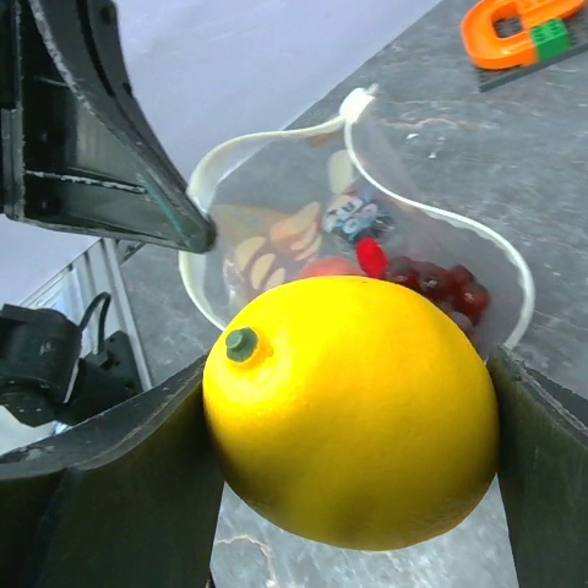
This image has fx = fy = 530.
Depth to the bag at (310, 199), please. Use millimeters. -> about 277 mm
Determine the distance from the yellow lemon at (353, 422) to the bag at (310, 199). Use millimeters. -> about 195 mm
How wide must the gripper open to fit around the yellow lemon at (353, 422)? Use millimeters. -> about 61 mm
